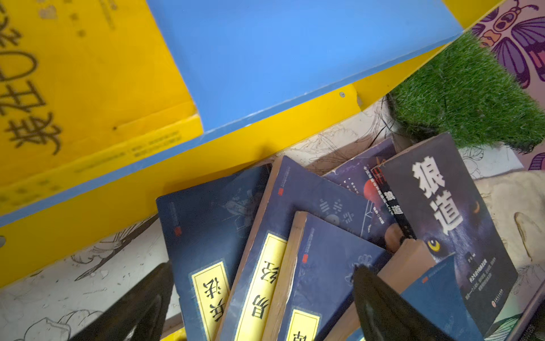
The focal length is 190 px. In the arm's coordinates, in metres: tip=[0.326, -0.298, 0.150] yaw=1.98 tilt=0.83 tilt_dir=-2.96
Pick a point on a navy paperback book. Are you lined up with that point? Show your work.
Navy paperback book: at (207, 214)
Going straight down, the gripper lands at: (238, 256)
Error right in the image ≈ -0.034 m
Error up in the image ≈ 0.038 m
Image right, in the arm's axes = (cos(yaw), sin(yaw)) = (cos(1.98), sin(1.98)) = (-0.398, 0.917)
Image up, in the arm's axes = (-sin(yaw), cos(yaw)) = (-0.917, -0.398)
Move = error right × image right + error up × image up = -0.034 × (-0.398, 0.917) + 0.038 × (-0.917, -0.398) = (-0.021, -0.046) m
Goal = tip + move = (0.326, -0.298) + (-0.021, -0.046) = (0.305, -0.344) m
Distance to move = √((-0.021)² + (-0.046)²) = 0.051 m
Lined up (within 0.02 m)? 0.051 ≥ 0.02, so no
